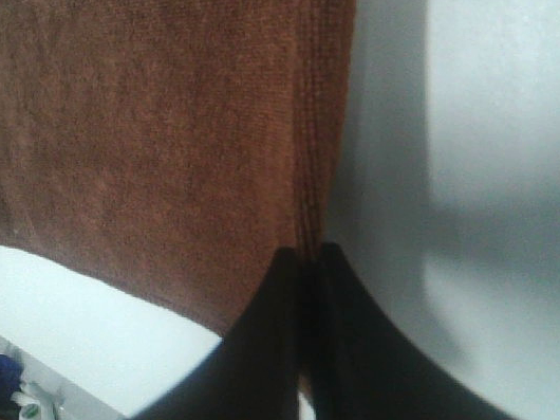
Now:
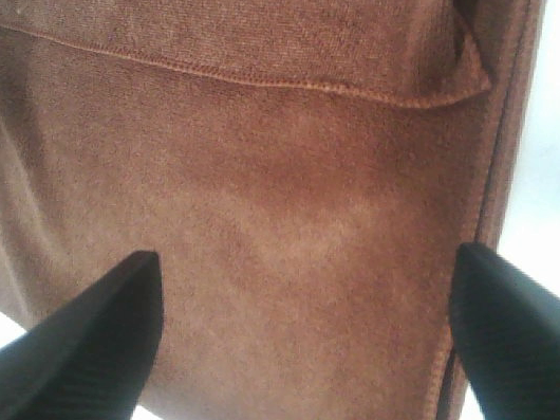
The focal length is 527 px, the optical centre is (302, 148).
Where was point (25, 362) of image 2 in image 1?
on the gripper
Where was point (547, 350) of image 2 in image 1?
on the gripper
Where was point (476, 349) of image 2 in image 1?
on the gripper
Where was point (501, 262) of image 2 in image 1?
on the gripper
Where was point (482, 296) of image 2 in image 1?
on the gripper
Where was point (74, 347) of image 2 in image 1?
on the gripper
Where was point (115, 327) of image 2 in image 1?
on the gripper
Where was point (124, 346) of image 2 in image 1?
on the gripper
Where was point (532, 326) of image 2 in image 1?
on the gripper
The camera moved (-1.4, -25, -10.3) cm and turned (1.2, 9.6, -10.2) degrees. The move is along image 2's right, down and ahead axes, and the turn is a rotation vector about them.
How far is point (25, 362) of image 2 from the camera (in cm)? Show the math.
Match in image 1: it moves with the camera, so can't triangulate
Depth by eye: about 7.5 cm
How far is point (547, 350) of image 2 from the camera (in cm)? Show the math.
Match in image 1: it moves with the camera, so can't triangulate
Depth by eye: about 7.9 cm
